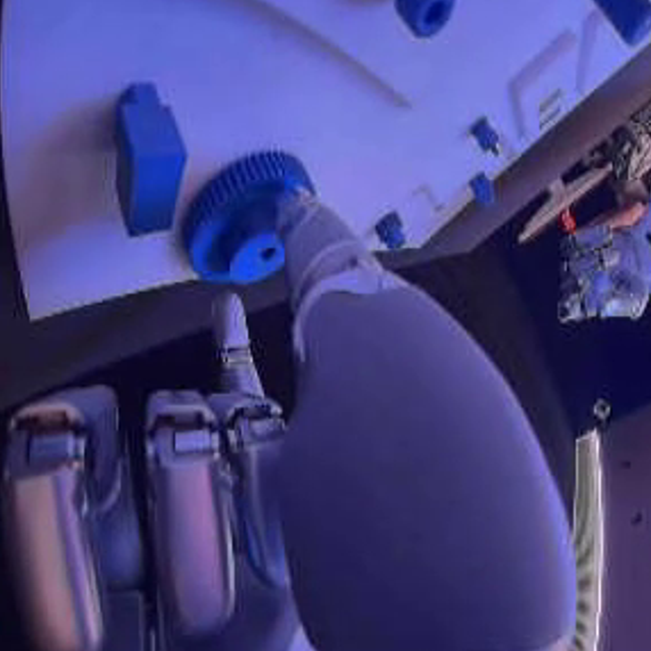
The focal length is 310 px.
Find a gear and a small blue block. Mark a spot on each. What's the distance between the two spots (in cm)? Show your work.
Gear: pixel (246, 212), depth ≈ 11.0 cm
Small blue block: pixel (149, 155), depth ≈ 5.3 cm
Difference in the image plane ≈ 1.5 cm
Depth difference = 11.0 − 5.3 = 5.7 cm
Distance = √(difference in the image plane² + depth difference²) = √(1.5² + 5.7²) = 5.9 cm
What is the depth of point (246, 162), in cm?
10.2
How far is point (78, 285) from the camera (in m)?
0.10
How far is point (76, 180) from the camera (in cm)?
6.7
